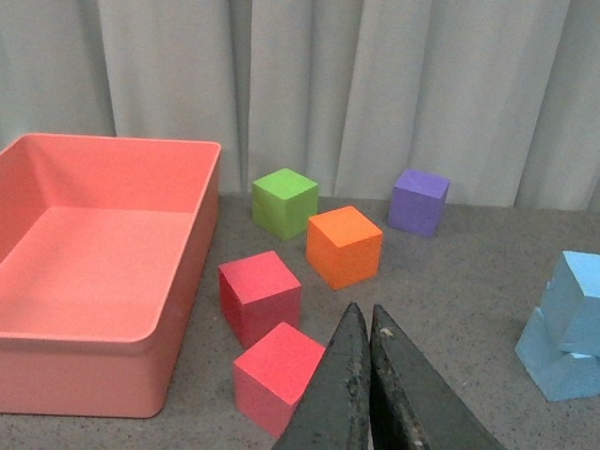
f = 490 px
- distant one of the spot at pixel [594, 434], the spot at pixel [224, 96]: spot at pixel [224, 96]
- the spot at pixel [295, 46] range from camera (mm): 592
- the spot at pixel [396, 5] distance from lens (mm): 561
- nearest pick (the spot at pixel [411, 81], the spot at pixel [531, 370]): spot at pixel [531, 370]
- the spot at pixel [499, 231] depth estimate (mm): 661
